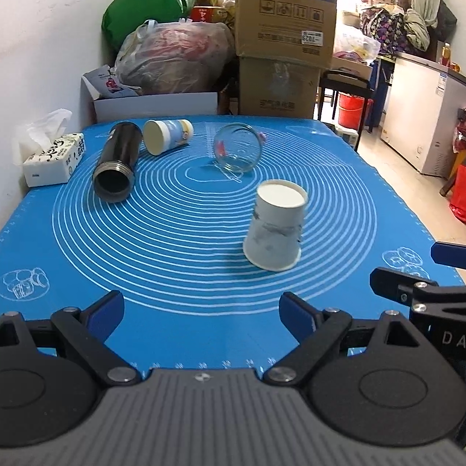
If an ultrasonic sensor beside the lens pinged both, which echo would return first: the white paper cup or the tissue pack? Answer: The white paper cup
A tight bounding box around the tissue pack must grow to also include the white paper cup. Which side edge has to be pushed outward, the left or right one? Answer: Right
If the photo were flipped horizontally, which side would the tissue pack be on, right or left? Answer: Right
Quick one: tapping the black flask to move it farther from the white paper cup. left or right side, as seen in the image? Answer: Right
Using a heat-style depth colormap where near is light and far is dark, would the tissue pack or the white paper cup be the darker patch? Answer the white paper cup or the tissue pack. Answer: The tissue pack
